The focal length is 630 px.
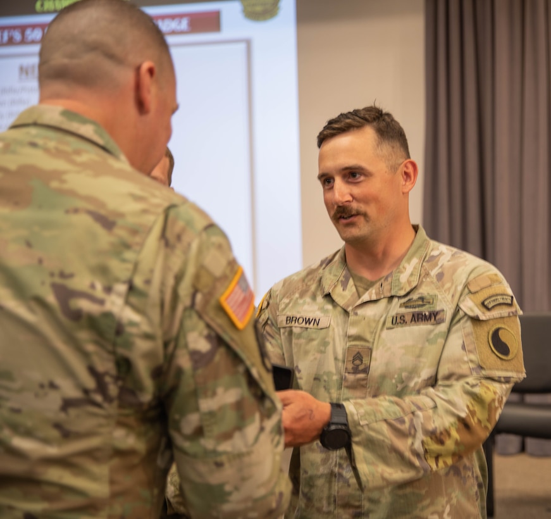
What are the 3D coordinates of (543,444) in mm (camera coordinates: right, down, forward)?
(1713, 1184, 4020)

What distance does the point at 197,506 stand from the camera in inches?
32.6

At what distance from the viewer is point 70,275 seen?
2.51 ft

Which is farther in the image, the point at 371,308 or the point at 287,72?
the point at 287,72

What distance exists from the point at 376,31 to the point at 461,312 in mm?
3092

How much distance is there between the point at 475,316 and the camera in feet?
4.66

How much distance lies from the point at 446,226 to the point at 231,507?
3.48 m

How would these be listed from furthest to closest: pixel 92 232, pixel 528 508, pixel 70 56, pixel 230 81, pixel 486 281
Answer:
pixel 230 81 → pixel 528 508 → pixel 486 281 → pixel 70 56 → pixel 92 232

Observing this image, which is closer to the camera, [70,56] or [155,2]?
[70,56]

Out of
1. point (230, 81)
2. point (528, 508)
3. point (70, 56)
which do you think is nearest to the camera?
point (70, 56)

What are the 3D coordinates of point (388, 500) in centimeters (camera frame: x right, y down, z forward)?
(25, 54, 142)

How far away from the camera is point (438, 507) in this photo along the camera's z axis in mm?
1396

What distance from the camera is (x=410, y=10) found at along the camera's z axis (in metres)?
4.08

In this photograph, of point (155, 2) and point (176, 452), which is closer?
point (176, 452)

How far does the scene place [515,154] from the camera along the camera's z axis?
158 inches

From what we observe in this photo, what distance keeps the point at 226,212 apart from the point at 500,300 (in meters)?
2.54

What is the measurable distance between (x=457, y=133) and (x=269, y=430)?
3.55 m

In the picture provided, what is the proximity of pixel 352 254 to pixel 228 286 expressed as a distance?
0.93 m

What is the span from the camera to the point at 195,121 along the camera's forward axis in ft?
12.8

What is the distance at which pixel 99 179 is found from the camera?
82 centimetres

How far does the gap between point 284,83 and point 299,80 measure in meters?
0.28

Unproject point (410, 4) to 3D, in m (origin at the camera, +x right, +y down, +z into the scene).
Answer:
(0.88, -1.65, 4.08)

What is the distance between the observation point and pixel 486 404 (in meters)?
1.35
